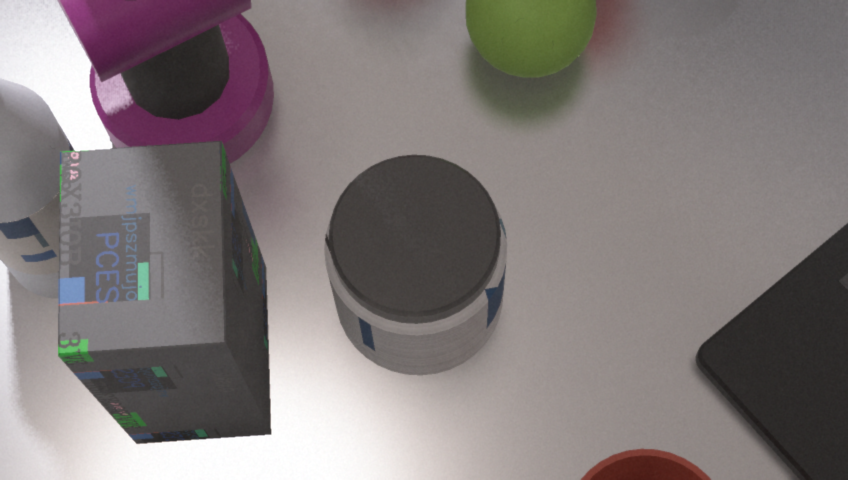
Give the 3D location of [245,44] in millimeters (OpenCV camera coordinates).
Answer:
(-94, -102, 841)

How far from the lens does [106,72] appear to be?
0.73 m

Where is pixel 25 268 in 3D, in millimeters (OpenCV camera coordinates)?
(-196, 14, 787)

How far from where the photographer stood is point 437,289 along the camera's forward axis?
72.7 centimetres

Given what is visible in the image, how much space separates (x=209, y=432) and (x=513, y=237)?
0.613ft

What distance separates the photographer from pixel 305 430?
0.81m

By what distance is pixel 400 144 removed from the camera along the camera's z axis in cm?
85.8

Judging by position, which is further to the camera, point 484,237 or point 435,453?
point 435,453

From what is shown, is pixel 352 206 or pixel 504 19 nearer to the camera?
pixel 352 206

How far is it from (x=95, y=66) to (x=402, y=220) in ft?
0.51

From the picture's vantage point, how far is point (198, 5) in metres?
0.72

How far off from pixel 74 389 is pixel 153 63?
0.575ft

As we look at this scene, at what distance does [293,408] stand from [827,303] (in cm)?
27.5

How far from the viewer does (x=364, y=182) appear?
74.5 cm

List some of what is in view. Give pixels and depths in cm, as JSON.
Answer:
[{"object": "jar", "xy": [416, 264], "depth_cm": 73.1}]

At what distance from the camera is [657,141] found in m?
0.86

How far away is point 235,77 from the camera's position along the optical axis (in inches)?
32.86

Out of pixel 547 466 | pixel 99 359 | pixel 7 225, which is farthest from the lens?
pixel 547 466
